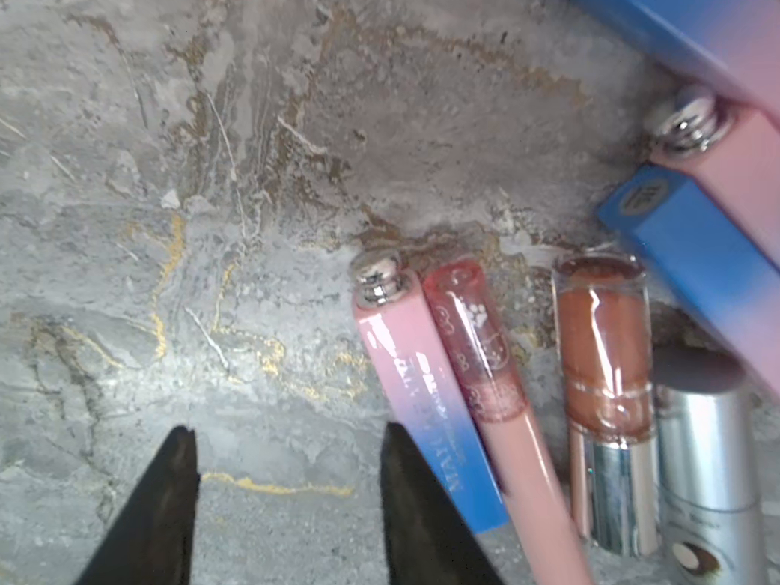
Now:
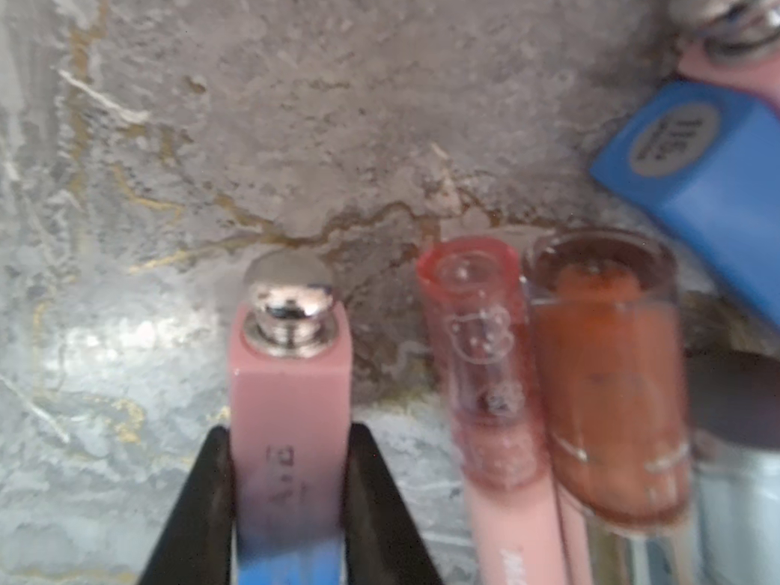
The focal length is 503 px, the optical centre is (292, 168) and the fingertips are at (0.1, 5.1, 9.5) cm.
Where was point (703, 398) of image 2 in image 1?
[662, 367]
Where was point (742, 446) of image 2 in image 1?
[682, 392]
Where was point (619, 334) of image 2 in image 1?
[609, 308]
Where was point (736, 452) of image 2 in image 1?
[679, 396]
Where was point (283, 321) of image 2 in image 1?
[375, 285]
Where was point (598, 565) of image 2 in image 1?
[591, 471]
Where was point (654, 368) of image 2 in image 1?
[630, 331]
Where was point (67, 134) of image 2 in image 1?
[274, 155]
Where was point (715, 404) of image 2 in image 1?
[669, 371]
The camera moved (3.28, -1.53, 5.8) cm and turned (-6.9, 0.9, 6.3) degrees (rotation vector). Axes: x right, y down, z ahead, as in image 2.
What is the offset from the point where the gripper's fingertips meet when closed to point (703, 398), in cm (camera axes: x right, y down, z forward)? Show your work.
Same point in image 1: (662, 367)
Lens distortion: small
With the camera's turn undone = (662, 367) rotated by (6.9, -0.9, -6.3) degrees = (653, 259)
Parallax in y = 259 - 398 = -139 px
Pixels from centre = 259 - 168 = 91 px
Depth = (focal length * move down - pixels from centre * move ahead) / parallax = (503 * (-1.53) - 91 * 5.8) / (-139) = (-769.59 - 527.8) / (-139) = -1297.39 / (-139) = 9.3 cm
Right of the camera ≈ 7.7 cm
Down from the camera ≈ 4.0 cm
From the fingertips = (right, down, depth) - fingertips = (7.7, 4.0, 9.3) - (0.1, 5.1, 9.5) = (7.6, -1.1, -0.2) cm
Between the fingers? no
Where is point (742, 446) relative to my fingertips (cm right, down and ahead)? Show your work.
Same point in image 1: (682, 392)
Lens distortion: small
With the camera's turn undone = (682, 392) rotated by (6.9, -0.9, -6.3) degrees = (672, 280)
Parallax in y = 280 - 446 = -166 px
Pixels from centre = 280 - 168 = 112 px
Depth = (focal length * move down - pixels from centre * move ahead) / parallax = (503 * (-1.53) - 112 * 5.8) / (-166) = (-769.59 - 649.6) / (-166) = -1419.19 / (-166) = 8.5 cm
Right of the camera ≈ 7.7 cm
Down from the camera ≈ 4.4 cm
From the fingertips = (right, down, depth) - fingertips = (7.7, 4.4, 8.5) - (0.1, 5.1, 9.5) = (7.6, -0.7, -1.0) cm
Between the fingers? no
